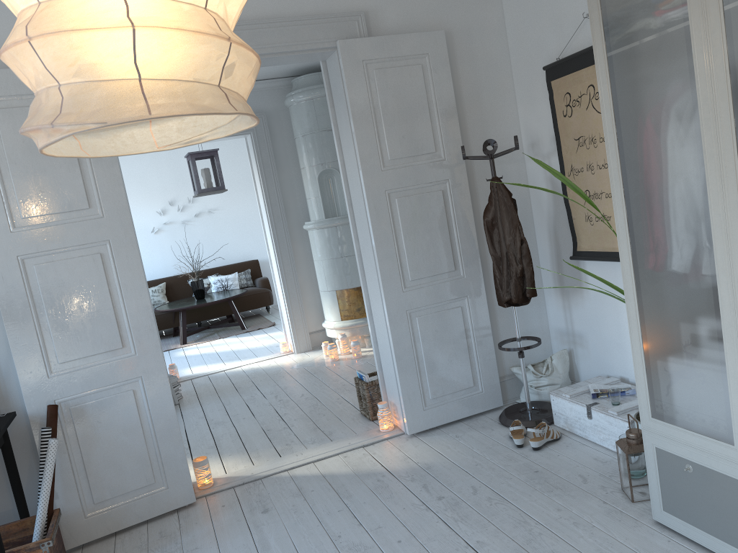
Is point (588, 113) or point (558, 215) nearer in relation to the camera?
point (588, 113)

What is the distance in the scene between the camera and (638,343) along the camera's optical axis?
240 cm

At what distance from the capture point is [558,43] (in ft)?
11.7

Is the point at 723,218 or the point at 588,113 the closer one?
the point at 723,218

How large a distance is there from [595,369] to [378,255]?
4.91 ft

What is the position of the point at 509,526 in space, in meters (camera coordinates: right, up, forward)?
(0.59, -1.01, 2.70)

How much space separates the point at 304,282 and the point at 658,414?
3622 millimetres

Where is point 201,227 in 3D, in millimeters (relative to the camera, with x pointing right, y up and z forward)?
(-2682, 966, 10227)

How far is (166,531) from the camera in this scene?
3231 millimetres

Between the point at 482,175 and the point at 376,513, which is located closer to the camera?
the point at 376,513

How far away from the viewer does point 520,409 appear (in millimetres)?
3894

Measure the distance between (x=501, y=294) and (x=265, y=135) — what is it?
369cm

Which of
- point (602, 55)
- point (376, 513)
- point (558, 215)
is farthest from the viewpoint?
point (558, 215)

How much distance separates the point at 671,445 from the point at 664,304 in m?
2.44

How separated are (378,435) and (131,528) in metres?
1.48

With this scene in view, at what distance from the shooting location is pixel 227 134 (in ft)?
3.33

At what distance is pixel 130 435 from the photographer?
3291 millimetres

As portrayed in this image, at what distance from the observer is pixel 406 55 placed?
145 inches

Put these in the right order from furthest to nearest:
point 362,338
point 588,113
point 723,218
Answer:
point 362,338 > point 588,113 > point 723,218

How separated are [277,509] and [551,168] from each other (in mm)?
2117

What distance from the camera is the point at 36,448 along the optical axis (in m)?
3.25

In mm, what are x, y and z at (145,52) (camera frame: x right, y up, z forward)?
(-267, 281, 763)

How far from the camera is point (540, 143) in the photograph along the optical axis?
3.91 metres
